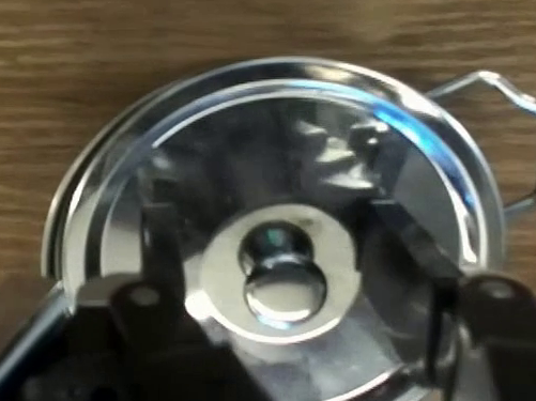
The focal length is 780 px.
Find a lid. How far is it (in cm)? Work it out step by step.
Pixel: (248, 160)
Edge pixels: (118, 119), (424, 295)
Size in pixels = sqrt((424 - 118)^2 + (295 - 119)^2) = 353 px
Physical size ≈ 7.1 cm
Distance = focal length * physical size / size in pixels = 780 * 7.1 / 353 = 15.7 cm
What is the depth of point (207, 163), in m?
0.169
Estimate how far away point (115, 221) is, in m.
0.175
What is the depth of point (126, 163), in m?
0.170
